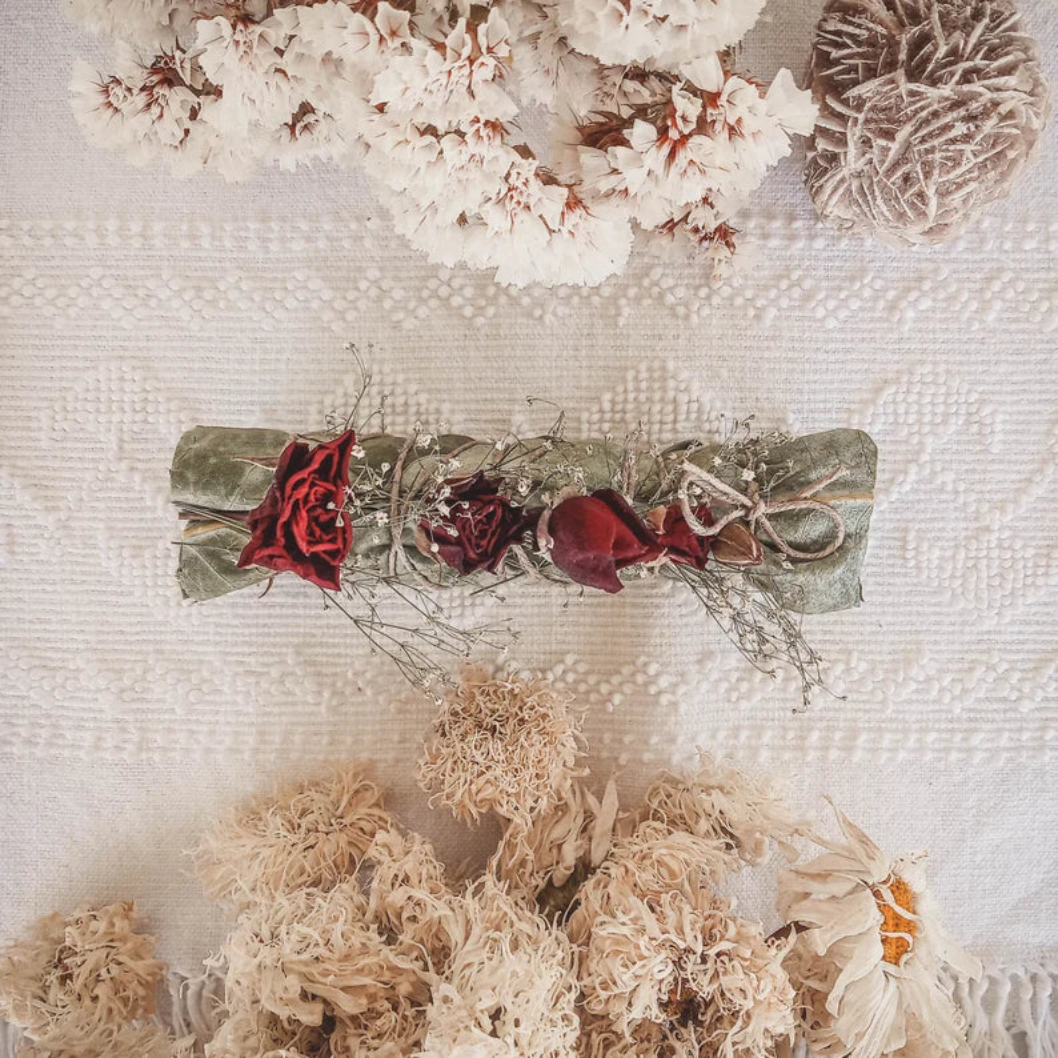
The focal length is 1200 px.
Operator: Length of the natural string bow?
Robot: 4.3 cm end to end.
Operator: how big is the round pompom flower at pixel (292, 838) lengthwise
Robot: Roughly 5.5 cm at its longest.
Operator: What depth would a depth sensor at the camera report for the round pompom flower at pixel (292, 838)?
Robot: It's about 32.9 cm away.
